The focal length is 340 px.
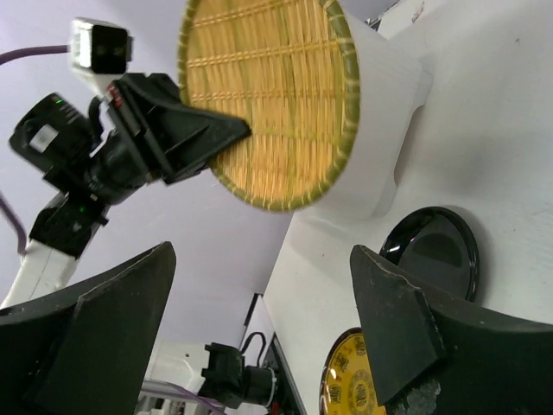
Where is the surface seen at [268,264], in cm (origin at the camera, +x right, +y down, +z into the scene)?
(-2.3, 13.9, 91.8)

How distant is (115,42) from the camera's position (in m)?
0.297

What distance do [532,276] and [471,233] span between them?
5.9 cm

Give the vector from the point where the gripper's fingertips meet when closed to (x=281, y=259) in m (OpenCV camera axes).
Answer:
(0.018, 0.101, 0.702)

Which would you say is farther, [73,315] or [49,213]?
[49,213]

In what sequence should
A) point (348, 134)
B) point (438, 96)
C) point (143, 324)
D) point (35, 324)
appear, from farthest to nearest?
point (438, 96)
point (348, 134)
point (143, 324)
point (35, 324)

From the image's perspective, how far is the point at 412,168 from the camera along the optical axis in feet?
1.452

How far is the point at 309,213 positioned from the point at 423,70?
0.382m

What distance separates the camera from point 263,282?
36.43 inches

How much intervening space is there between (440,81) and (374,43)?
10.5 cm

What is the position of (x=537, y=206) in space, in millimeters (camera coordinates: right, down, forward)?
(209, -5, 268)

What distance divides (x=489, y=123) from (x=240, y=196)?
26.7cm

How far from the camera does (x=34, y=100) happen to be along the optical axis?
71.6 centimetres

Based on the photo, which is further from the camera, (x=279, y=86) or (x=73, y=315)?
(x=279, y=86)

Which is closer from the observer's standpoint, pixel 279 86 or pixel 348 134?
pixel 348 134

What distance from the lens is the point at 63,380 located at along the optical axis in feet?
0.236

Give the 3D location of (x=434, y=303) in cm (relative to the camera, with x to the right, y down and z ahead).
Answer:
(3.8, 2.2, 8.2)

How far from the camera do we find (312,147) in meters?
0.218

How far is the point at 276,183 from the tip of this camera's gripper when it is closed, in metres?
0.106

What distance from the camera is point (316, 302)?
0.590 metres

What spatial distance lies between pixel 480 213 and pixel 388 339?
10.70 inches

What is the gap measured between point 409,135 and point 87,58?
0.396 metres

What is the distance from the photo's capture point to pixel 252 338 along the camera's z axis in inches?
34.02

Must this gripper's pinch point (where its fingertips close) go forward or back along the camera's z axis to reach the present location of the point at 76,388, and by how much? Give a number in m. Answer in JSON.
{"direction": "back", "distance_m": 0.072}

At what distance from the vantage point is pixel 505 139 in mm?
316

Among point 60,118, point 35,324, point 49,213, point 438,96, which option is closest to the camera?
point 35,324

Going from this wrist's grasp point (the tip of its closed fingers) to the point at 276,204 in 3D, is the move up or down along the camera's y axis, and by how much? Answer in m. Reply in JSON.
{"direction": "up", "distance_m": 0.023}
